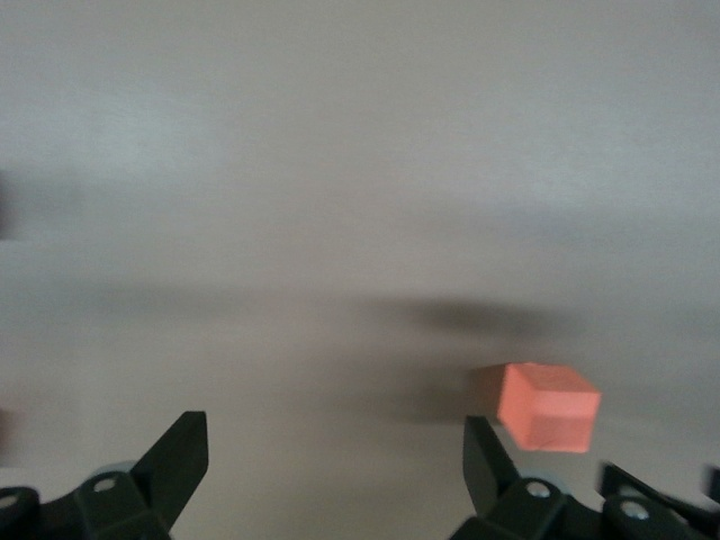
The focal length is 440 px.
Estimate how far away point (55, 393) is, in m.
0.41
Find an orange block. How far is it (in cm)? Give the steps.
Pixel: (546, 405)
Edge pixels: (499, 404), (597, 411)
Apparent size = sqrt((597 - 499)^2 + (411 - 404)^2) = 98 px
True size: about 8.8 cm
Depth = focal length * true size / apparent size = 440 * 8.8 / 98 = 39.5 cm
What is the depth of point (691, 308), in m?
0.43
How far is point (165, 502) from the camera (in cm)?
12.0
